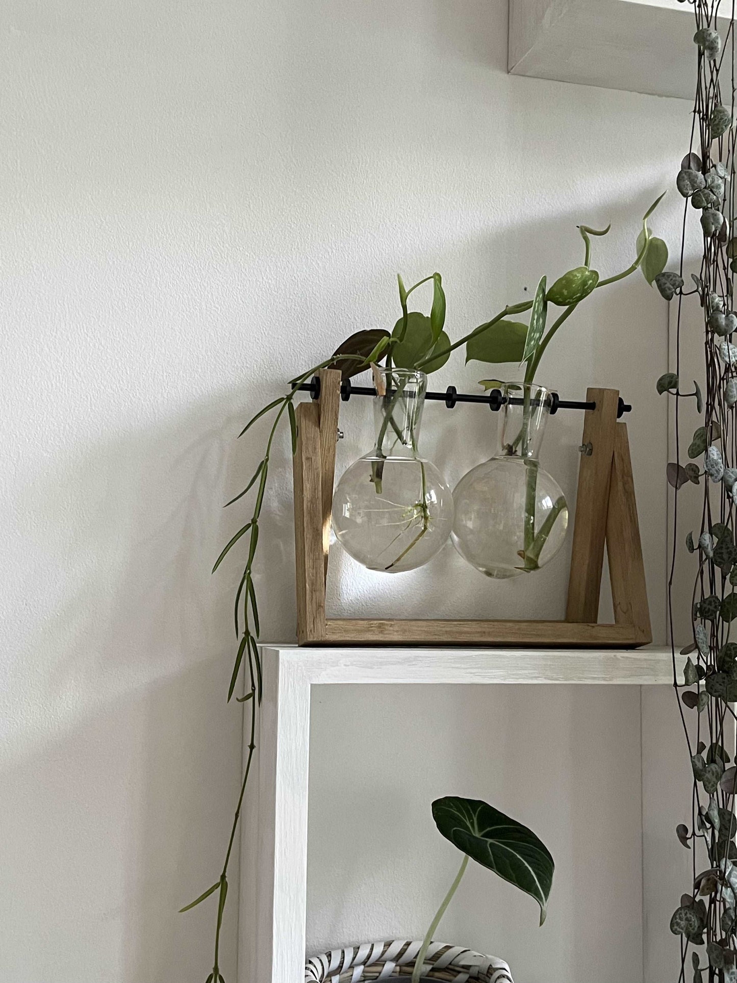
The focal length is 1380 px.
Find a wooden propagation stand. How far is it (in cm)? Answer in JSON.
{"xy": [586, 560], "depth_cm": 115.4}
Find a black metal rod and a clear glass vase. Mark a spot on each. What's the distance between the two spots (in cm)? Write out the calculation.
Black metal rod: at (456, 396), depth ≈ 113.6 cm
Clear glass vase: at (394, 486), depth ≈ 103.9 cm
Gap in the image plane ≈ 9.2 cm
Depth gap = 113.6 − 103.9 = 9.7 cm
Straight-line distance = √(gap in the image plane² + depth gap²) = √(9.2² + 9.7²) = 13.4 cm
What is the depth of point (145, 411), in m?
1.114
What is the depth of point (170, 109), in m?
1.138
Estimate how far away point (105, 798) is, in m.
1.081
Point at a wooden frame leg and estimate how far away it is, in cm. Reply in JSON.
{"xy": [309, 525], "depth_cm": 106.4}
